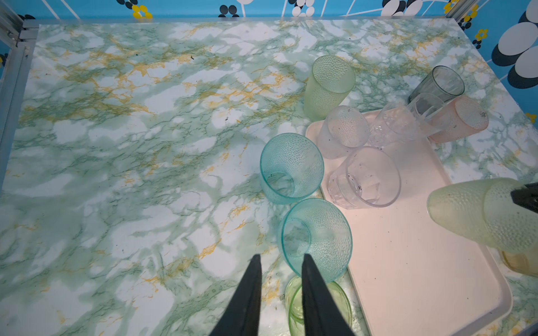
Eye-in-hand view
Where does the tray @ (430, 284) sit laterally compared with the fingertips? Right 0.251 metres
What lateral correction lines the TCP up with the teal tumbler @ (282, 182)? Right 0.008 metres
In image terms, is the pale green tumbler @ (473, 208) left of the end effector? Write 1 for yes and 0 for no. 0
if the hand moves 0.2 metres straight ahead, does it still fall short of the tray
Write 1 for yes and 0 for no. 0
Distance the end effector must still advance to draw even with the teal tumbler @ (282, 182)? 0.219 metres
Should the arm shift up or down, in the image from its camera, to be aimed at the tray? Down
What distance along the pointing axis separates the jaws from the pale green tumbler @ (473, 208)? 0.094 metres
